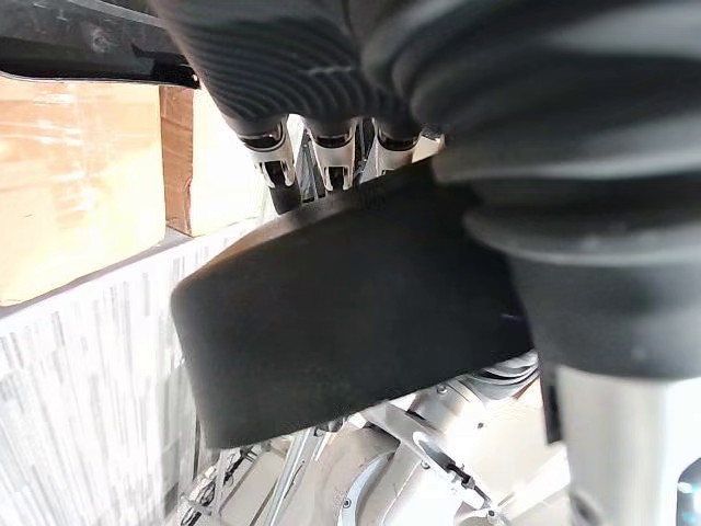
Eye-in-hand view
### How far is the surface at column 606, row 504 located from the surface at column 367, row 347 in mm? Leave out the unit.
57

### Camera-to-surface at column 273, row 418 range in mm? Leave out the unit.
94

### depth of the surface at column 448, row 170
Use mm. Leave out the unit.
63

